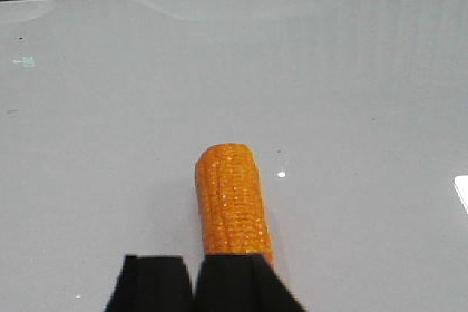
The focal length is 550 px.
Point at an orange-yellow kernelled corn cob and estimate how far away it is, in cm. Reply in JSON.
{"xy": [225, 171], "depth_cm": 34.9}
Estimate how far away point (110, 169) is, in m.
0.444
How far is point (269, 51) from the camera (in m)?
0.617
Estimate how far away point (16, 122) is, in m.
0.532
